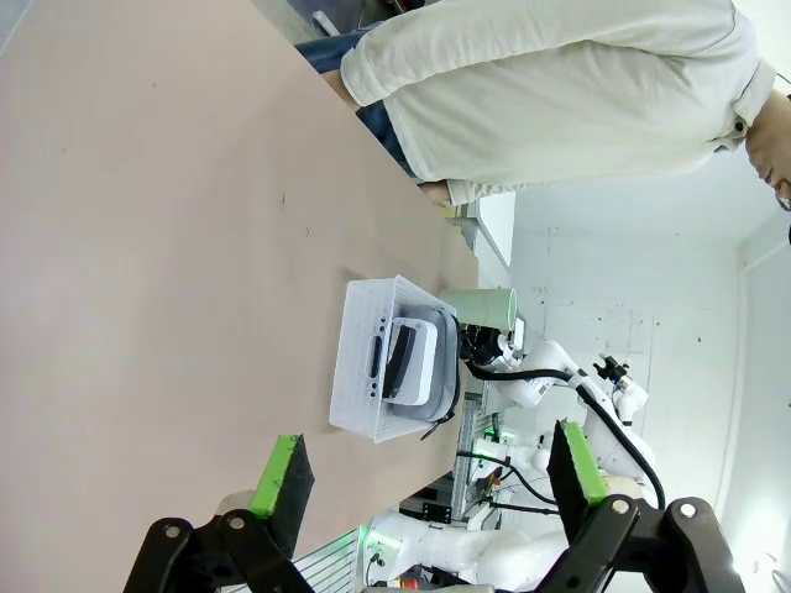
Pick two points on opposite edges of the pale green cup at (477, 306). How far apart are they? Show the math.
Real size ≈ 7.4 cm
Edge pixels: (477, 289), (477, 324)
Apparent size = 324 - 289 = 35 px
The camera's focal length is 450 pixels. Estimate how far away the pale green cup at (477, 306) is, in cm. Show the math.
Depth = focal length · real size / apparent size = 450 · 7.4 / 35 = 95.1 cm
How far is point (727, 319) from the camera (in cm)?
298.3
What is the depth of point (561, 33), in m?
0.471
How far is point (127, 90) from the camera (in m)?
0.258
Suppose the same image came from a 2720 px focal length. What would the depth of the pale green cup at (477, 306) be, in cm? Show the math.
Depth = focal length · real size / apparent size = 2720 · 7.4 / 35 = 575.1 cm
